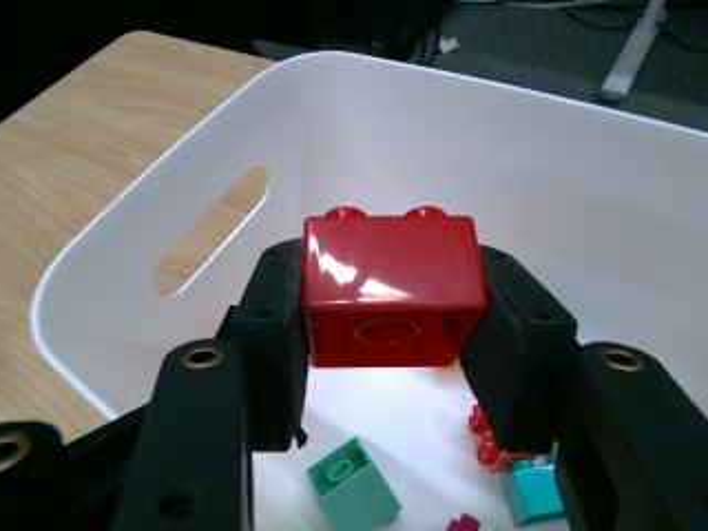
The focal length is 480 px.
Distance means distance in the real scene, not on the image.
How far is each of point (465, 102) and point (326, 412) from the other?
180 millimetres

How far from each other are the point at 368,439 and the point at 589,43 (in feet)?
5.851

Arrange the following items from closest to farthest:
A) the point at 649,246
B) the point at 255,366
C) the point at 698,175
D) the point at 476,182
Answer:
the point at 255,366 → the point at 698,175 → the point at 649,246 → the point at 476,182

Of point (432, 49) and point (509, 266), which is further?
point (432, 49)

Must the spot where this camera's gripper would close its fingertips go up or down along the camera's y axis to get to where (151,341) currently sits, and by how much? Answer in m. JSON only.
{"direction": "down", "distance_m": 0.029}

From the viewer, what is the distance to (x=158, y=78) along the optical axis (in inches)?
20.08

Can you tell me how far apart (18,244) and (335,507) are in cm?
34.0

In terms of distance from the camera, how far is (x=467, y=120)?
0.217 meters

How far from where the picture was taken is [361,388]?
11.04 inches

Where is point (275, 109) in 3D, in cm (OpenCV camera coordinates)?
(-3.9, -7.7, 23.6)

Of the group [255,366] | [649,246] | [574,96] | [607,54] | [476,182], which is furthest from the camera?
[607,54]

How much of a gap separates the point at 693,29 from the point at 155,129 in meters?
1.874

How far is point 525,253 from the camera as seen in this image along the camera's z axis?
0.256 meters

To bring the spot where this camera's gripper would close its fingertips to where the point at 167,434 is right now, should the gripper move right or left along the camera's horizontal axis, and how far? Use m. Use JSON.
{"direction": "left", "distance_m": 0.028}

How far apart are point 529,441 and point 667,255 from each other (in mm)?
167

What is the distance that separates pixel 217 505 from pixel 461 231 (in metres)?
0.068

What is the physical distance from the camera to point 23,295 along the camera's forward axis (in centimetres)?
35.5

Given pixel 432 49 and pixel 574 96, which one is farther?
pixel 432 49

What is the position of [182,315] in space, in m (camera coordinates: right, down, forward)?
(-0.084, 0.024, 0.234)

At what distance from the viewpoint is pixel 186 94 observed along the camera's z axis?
0.485 m

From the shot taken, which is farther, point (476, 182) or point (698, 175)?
point (476, 182)

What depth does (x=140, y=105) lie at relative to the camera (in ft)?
1.589

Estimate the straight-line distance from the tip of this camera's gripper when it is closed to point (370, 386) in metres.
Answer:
0.180

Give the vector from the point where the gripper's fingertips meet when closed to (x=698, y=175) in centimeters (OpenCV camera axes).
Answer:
(12.1, -4.0, 6.7)

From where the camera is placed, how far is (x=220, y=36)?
124.8 centimetres

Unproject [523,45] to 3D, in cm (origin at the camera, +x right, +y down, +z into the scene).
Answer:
(58.3, -75.9, 166.1)

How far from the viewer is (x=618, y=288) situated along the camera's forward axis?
0.773 ft
